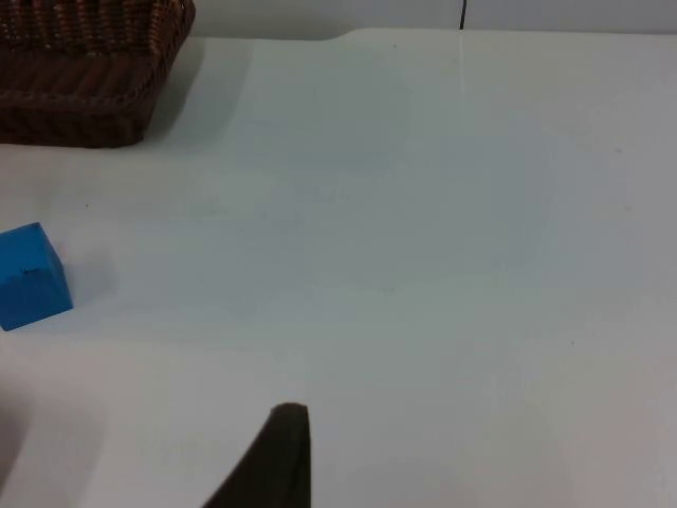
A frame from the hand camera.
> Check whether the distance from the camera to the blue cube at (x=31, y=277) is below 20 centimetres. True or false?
false
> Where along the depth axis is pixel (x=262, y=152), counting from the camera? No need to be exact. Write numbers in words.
fifty-nine centimetres
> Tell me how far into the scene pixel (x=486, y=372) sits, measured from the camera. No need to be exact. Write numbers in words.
forty-four centimetres
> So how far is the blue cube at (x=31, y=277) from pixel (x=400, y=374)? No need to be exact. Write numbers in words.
twenty-six centimetres
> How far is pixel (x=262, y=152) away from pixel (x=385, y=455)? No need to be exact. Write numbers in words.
thirty-one centimetres
